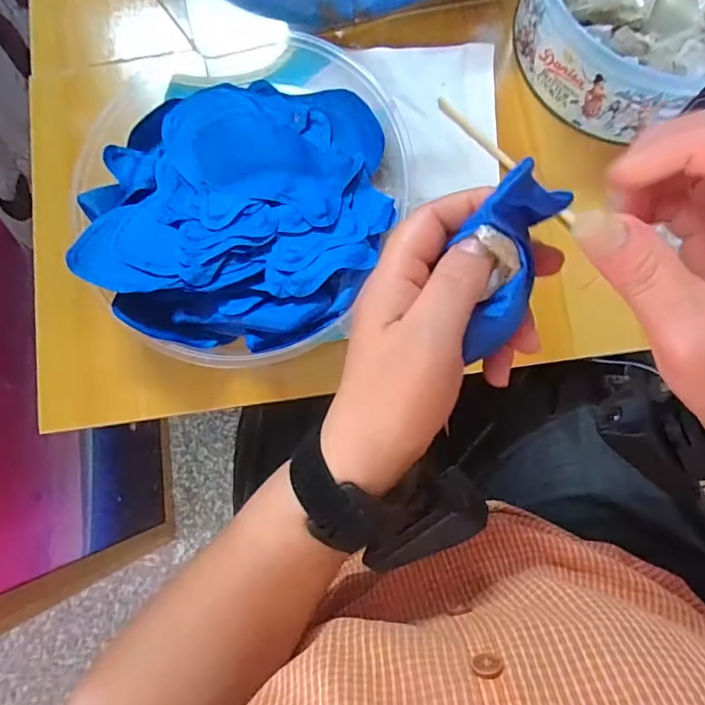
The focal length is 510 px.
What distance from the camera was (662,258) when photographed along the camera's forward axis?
0.190 m

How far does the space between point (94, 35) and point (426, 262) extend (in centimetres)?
38.7

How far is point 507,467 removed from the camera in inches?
15.64

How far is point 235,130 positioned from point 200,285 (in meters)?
0.122

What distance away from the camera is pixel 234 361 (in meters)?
0.335

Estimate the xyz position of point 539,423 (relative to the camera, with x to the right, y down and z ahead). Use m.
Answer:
(0.145, 0.055, 0.397)

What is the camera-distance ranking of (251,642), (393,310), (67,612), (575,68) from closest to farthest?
(393,310) → (251,642) → (575,68) → (67,612)

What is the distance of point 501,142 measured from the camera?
39.1 cm

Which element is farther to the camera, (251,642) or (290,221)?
(290,221)

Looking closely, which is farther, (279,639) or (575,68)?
(575,68)

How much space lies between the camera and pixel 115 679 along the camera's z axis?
263mm

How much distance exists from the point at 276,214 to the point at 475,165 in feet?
0.514

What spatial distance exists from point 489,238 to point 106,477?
61.3 centimetres

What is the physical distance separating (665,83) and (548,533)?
293 millimetres

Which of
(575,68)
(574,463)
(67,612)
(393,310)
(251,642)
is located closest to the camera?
(393,310)

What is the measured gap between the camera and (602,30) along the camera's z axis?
13.74 inches

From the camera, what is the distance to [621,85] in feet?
1.090

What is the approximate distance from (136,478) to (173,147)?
1.720 ft

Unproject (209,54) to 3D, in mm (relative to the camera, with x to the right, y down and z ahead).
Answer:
(-123, -255, 437)

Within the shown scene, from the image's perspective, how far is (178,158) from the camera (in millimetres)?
366

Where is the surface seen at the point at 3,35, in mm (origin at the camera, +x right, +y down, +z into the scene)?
(-374, -340, 547)

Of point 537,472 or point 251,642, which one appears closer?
point 251,642

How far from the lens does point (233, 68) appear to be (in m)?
0.429
